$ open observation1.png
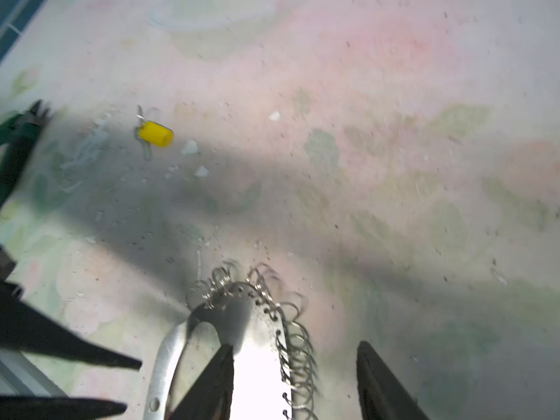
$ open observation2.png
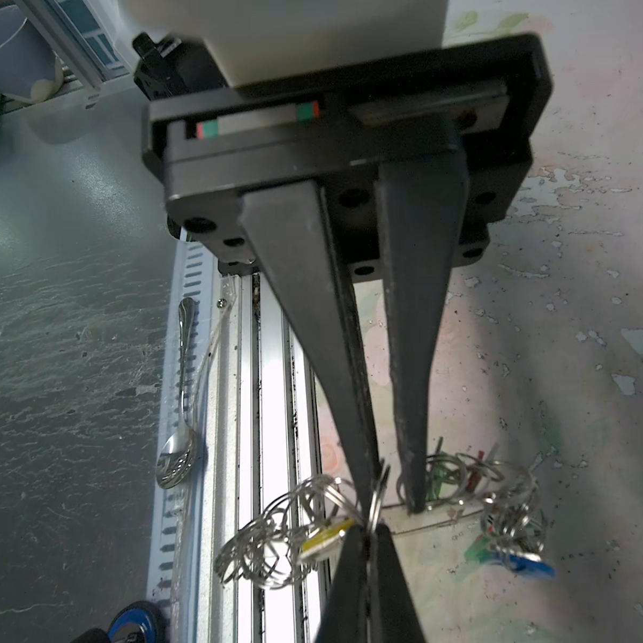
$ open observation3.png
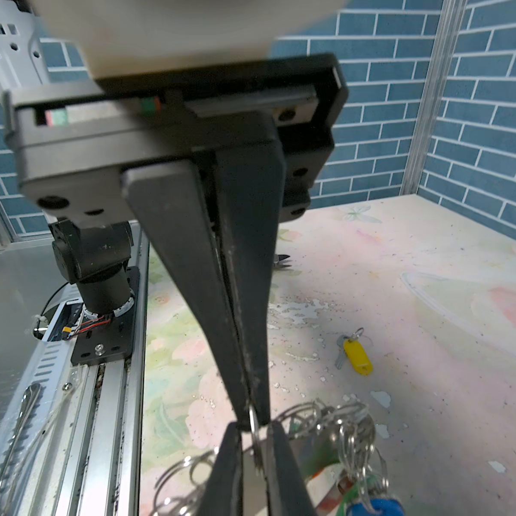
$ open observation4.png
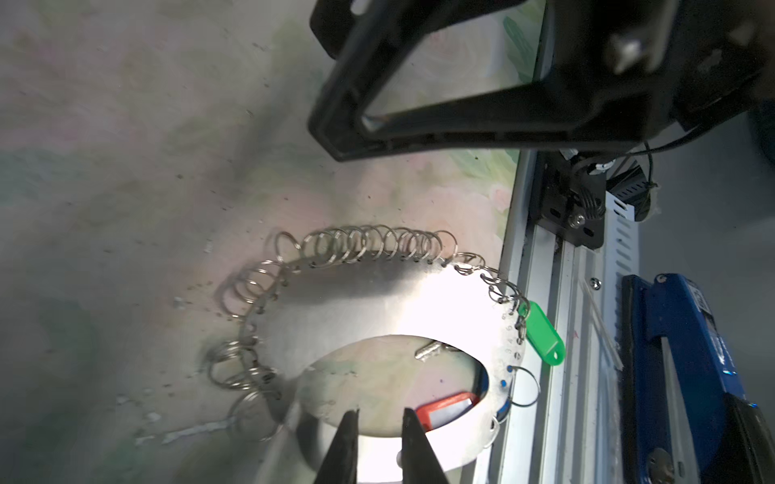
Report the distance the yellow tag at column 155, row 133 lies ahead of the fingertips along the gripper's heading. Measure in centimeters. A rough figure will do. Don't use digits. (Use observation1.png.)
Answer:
twenty-two centimetres
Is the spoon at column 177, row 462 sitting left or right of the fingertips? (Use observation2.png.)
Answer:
left
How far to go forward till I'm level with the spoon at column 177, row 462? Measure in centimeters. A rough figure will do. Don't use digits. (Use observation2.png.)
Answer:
fifteen centimetres
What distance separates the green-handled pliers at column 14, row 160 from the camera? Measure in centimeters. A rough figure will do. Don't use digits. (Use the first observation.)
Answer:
thirty-one centimetres
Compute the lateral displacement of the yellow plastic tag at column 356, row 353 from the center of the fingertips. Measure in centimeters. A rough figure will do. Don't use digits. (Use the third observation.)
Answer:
right thirteen centimetres
